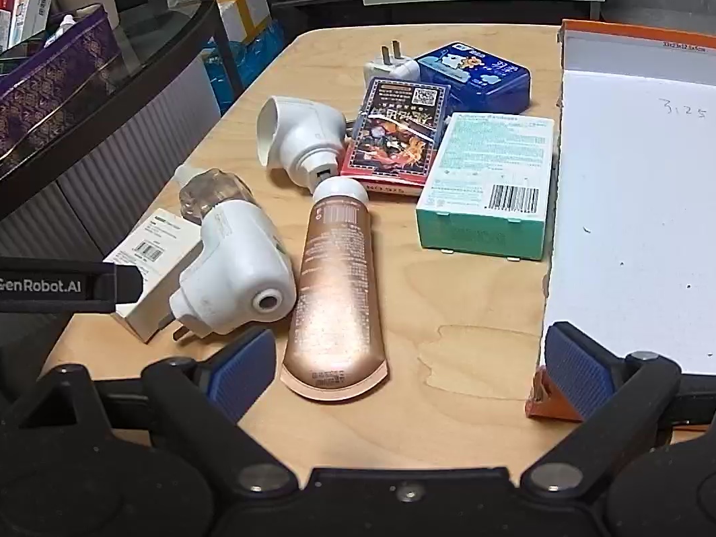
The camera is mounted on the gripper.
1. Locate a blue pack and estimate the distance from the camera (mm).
column 474, row 73, 375 mm
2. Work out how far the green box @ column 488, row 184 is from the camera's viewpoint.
approx. 279 mm
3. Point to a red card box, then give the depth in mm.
column 397, row 137, 327 mm
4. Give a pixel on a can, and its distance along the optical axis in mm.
I can't answer that: there isn't a can in the photo.
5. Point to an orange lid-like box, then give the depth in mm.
column 710, row 211, 278 mm
